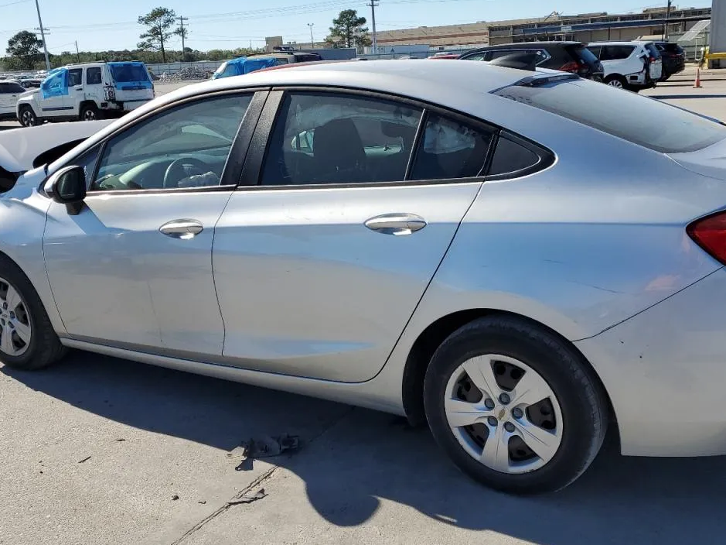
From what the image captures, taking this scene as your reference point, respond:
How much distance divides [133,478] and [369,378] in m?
1.15

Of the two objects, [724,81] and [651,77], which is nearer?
[651,77]

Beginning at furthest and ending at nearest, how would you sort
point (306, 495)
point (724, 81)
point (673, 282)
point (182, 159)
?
1. point (724, 81)
2. point (182, 159)
3. point (306, 495)
4. point (673, 282)

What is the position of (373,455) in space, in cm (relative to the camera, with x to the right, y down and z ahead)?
(5, 82, 351)

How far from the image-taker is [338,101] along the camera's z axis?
3403 millimetres

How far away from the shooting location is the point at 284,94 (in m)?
3.55

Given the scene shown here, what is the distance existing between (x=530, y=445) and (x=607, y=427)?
0.96ft

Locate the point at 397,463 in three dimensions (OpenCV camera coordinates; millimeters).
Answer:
(150, 834, 3428)

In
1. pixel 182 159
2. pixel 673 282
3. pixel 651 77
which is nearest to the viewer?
pixel 673 282

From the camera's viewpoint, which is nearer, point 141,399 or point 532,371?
point 532,371

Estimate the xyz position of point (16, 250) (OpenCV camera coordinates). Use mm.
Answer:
(-1890, -120, 4357)

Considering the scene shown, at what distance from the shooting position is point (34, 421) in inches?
162

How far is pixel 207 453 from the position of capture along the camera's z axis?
3647mm

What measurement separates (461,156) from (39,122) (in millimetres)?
25375

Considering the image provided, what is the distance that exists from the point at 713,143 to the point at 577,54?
57.5ft

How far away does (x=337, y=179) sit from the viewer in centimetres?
335

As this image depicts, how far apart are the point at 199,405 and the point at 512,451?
6.06 feet

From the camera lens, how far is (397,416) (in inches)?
153

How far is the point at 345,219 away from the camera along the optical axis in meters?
3.16

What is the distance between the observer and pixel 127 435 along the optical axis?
3891 mm

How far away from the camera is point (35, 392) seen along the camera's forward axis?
4.47 m

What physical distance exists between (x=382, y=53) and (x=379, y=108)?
43093 mm

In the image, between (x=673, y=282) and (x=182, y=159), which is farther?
(x=182, y=159)
